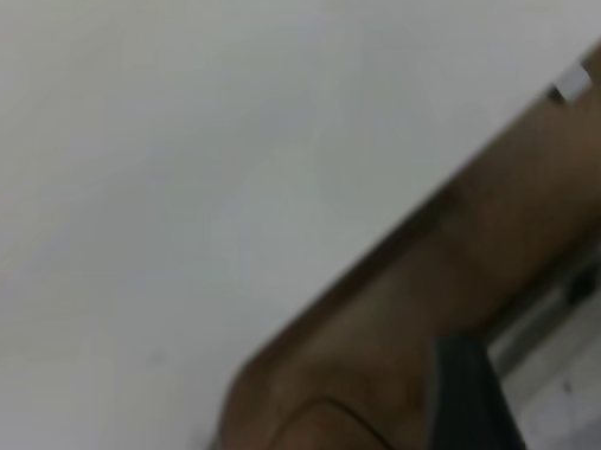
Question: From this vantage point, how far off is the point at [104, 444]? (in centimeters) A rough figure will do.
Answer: About 38 centimeters.

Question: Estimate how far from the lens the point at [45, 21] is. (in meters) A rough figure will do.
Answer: About 0.43 meters.

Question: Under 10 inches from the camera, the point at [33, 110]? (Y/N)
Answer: N.

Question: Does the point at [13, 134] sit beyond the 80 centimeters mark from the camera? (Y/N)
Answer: N.

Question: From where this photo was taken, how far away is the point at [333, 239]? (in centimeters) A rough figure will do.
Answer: About 40 centimeters.

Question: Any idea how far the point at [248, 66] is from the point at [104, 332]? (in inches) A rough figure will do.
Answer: About 7 inches.

